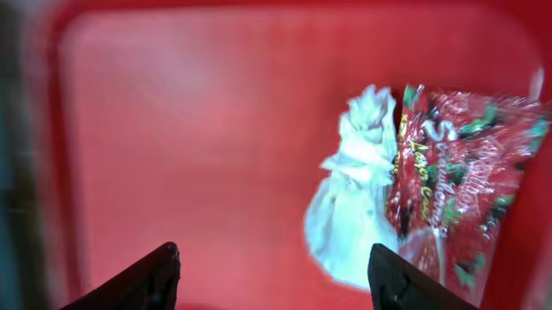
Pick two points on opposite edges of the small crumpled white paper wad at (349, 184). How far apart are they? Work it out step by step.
Actual size ≈ 8.7 cm
Endpoints: (348, 102), (352, 285)
Size in the image = √((352 − 348)² + (285 − 102)²) = 183 px
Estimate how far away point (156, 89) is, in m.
0.171
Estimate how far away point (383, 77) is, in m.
0.132
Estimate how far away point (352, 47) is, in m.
0.133
